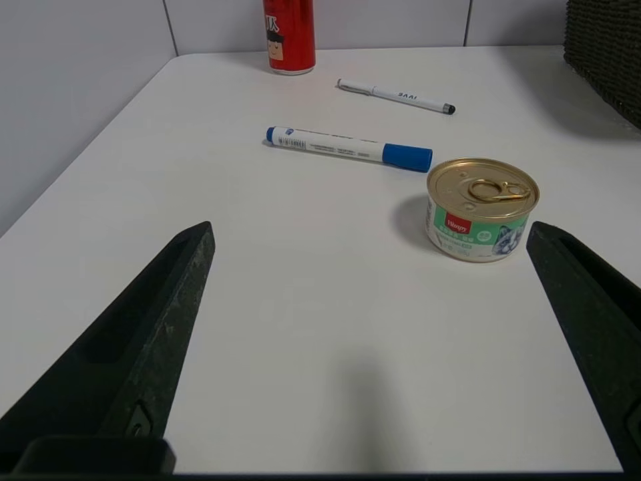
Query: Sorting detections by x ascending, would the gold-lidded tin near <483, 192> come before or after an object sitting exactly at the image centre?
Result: After.
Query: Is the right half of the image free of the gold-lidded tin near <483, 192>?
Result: No.
